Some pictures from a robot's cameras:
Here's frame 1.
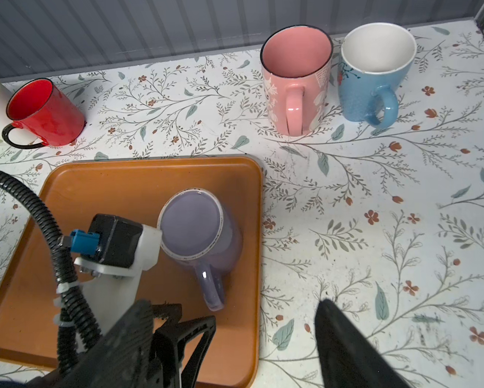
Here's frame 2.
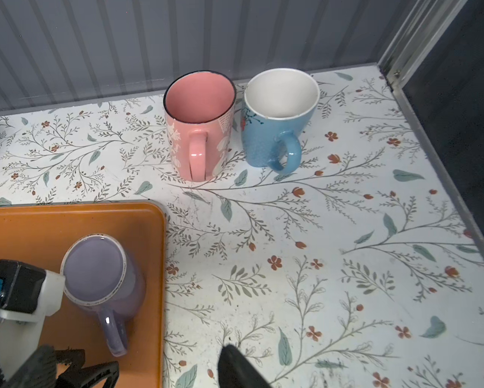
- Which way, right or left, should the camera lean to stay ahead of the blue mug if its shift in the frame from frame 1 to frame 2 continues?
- Left.
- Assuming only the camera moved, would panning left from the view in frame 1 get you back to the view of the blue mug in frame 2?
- No.
